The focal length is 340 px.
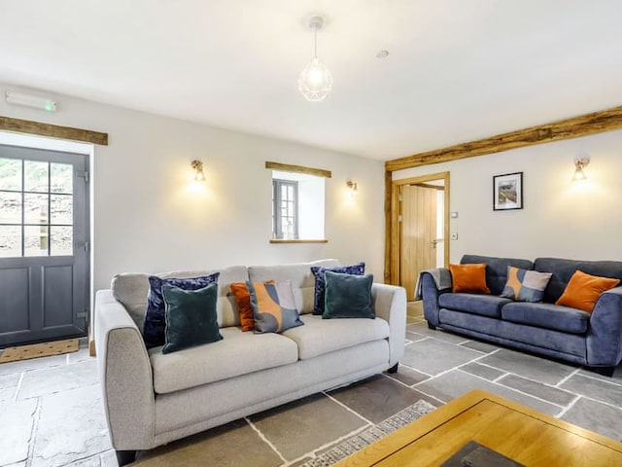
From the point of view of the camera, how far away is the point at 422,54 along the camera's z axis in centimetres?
245

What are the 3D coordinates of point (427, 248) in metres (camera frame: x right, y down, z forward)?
(2.17, 0.28, 6.26)

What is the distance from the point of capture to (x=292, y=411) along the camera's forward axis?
2244mm

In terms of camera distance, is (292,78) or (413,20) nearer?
(413,20)

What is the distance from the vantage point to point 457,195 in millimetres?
4945

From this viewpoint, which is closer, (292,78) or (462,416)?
(462,416)

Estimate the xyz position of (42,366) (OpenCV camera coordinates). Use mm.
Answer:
(-2405, 1188, 3004)

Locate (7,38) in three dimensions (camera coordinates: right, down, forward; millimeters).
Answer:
(-2063, -1324, 2279)

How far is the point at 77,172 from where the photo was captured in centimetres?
373

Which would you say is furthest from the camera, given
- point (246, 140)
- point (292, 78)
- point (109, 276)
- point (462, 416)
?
point (246, 140)

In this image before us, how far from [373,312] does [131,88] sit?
2.94 metres

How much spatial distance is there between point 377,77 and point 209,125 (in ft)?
7.10

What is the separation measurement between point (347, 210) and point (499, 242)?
220 centimetres

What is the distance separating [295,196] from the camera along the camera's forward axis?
569 centimetres

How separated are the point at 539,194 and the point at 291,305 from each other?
3473 mm

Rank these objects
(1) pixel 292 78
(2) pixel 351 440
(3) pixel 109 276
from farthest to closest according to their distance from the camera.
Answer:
1. (3) pixel 109 276
2. (1) pixel 292 78
3. (2) pixel 351 440

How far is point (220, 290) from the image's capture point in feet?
8.67

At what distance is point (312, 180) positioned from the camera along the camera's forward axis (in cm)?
537

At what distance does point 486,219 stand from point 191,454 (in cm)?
438

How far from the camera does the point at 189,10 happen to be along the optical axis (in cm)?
198

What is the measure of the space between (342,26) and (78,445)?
2.92 meters

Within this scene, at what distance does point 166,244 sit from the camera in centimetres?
375

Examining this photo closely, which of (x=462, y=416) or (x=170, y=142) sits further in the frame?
(x=170, y=142)
